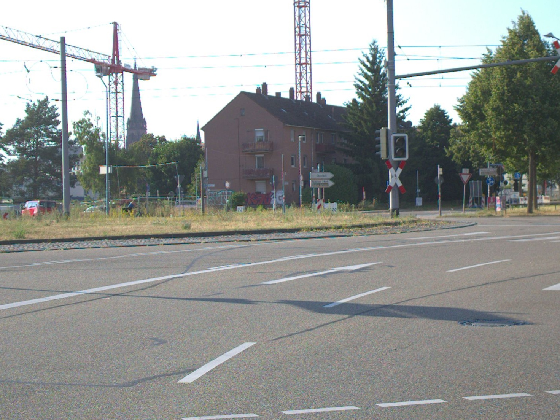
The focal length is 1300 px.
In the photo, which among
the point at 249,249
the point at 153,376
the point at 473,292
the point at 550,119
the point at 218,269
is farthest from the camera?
the point at 550,119

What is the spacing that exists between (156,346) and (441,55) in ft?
122

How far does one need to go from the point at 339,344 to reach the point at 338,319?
87.4 inches

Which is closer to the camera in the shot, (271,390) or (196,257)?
(271,390)

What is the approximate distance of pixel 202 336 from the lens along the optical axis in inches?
529

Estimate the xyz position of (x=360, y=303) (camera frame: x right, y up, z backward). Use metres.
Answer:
(1.05, -1.21, -16.99)

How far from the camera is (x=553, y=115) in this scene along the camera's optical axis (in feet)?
251

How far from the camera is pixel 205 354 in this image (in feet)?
39.8

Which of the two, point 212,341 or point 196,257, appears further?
point 196,257

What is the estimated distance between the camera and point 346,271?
22.4 m

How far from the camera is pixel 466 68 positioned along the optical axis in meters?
48.1

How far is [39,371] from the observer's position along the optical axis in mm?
10932

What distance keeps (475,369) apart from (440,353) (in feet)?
3.27

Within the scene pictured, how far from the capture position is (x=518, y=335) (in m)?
13.4

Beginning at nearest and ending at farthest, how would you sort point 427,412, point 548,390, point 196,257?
point 427,412 → point 548,390 → point 196,257

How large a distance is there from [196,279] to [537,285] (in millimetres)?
5417

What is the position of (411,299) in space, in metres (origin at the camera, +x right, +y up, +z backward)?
(1.75, -1.20, -17.47)

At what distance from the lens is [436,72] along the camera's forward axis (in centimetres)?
4837

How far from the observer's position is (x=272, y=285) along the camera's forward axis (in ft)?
65.0

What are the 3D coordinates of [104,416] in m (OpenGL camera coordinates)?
(-1.18, -1.38, -8.77)

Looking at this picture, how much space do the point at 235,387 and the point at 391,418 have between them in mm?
1748

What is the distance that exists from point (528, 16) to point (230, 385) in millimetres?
72481
